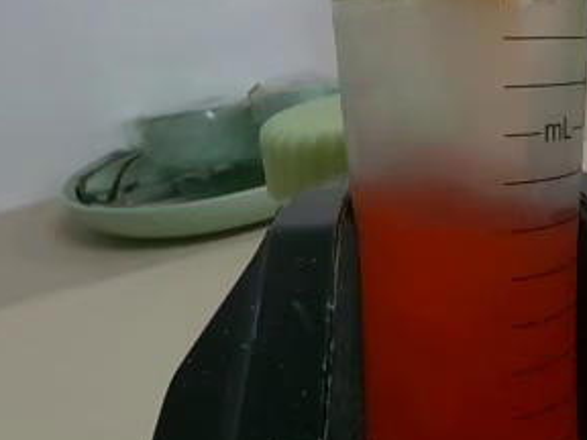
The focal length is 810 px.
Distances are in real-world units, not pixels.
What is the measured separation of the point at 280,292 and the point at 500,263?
2.1 centimetres

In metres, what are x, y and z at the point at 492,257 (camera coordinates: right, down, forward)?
(0.018, 0.003, 0.074)

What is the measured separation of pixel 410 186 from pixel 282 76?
1.799 ft

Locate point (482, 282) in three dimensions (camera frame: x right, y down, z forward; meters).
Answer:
(0.018, 0.006, 0.075)

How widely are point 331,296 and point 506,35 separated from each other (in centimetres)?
2.8

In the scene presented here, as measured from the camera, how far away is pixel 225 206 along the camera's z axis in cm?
45.1

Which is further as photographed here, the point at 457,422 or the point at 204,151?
the point at 204,151

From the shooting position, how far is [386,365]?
0.270 ft

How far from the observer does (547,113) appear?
0.072m

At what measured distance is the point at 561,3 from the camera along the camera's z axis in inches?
2.78

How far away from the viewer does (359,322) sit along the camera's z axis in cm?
8.1

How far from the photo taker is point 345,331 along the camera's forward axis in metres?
0.072

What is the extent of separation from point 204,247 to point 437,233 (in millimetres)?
376

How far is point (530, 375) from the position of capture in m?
0.078

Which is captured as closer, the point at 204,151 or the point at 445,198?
the point at 445,198

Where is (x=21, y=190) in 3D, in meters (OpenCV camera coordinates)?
(-0.188, -0.022, 0.584)

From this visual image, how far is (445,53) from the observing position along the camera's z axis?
7.1 cm

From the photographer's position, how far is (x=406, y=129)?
0.245 ft

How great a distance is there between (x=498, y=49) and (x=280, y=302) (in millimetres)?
29
